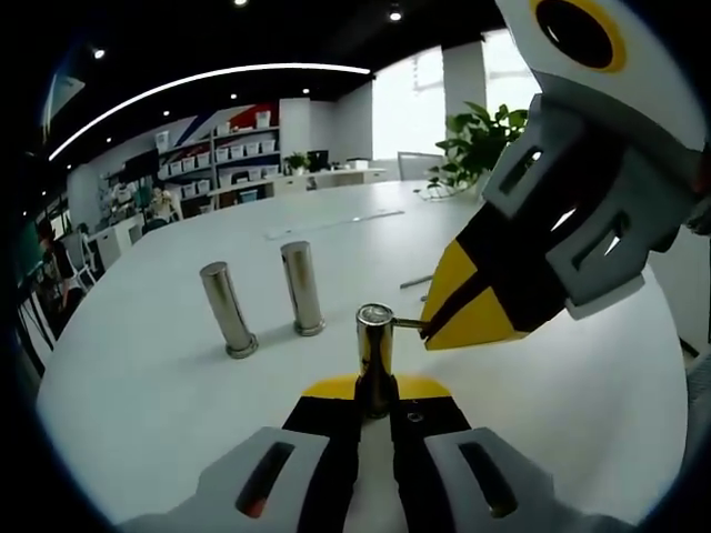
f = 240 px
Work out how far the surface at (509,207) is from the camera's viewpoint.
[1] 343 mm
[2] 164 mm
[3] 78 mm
3
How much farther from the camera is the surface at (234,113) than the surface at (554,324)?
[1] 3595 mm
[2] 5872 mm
1
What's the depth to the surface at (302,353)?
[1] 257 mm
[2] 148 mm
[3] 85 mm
2
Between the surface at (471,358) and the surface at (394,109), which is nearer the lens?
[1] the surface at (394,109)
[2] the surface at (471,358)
2
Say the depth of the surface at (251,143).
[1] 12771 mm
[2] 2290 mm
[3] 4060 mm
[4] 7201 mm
3
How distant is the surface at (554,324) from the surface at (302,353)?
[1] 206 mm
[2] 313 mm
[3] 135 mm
1
